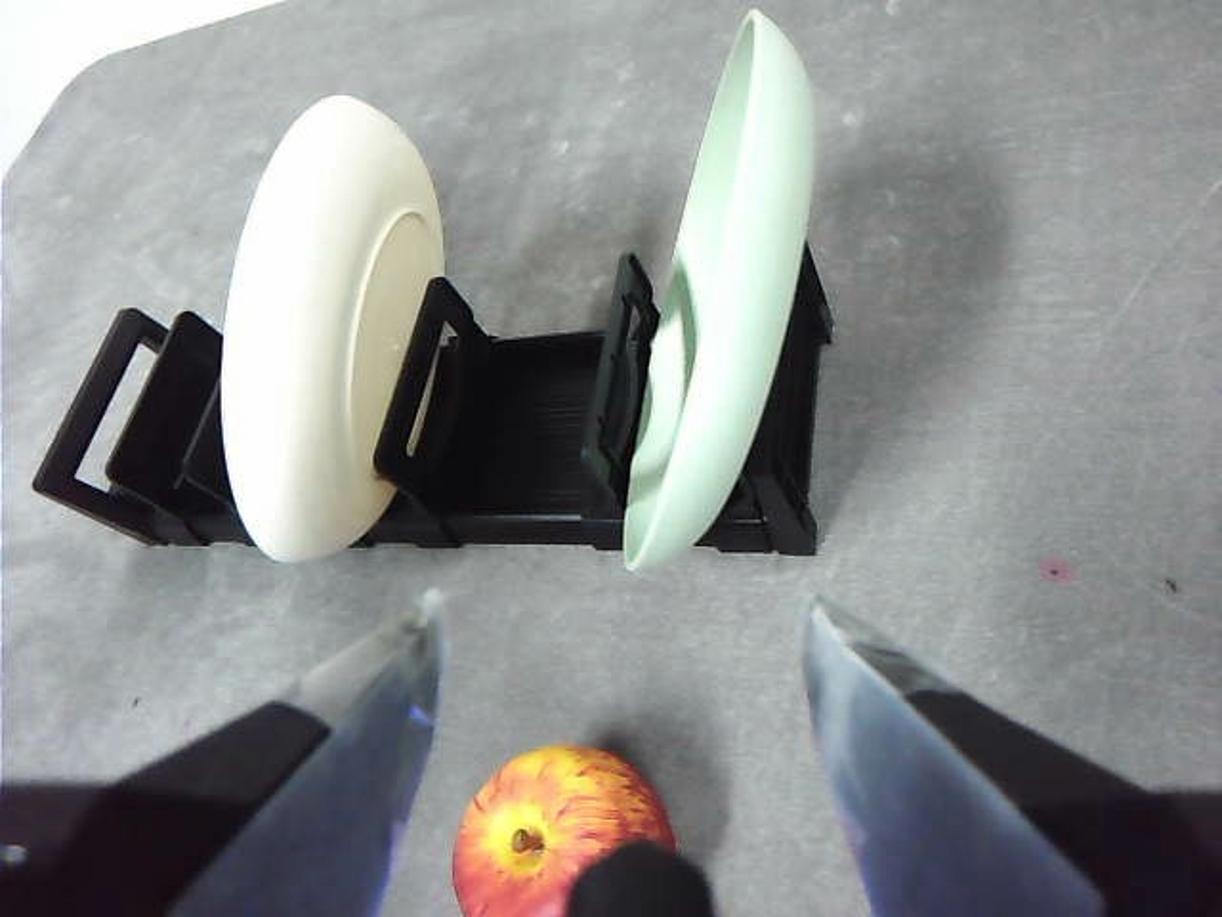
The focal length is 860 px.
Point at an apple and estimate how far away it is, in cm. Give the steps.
Location: (556, 841)
Edges: (453, 885), (640, 777)
Apparent size = sqrt((640 - 453)**2 + (885 - 777)**2) = 216 px
True size ~ 7.1 cm
Distance = focal length * true size / apparent size = 860 * 7.1 / 216 = 28.3 cm
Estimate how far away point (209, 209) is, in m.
0.674
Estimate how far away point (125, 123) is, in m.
0.811
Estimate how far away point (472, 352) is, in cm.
45.0
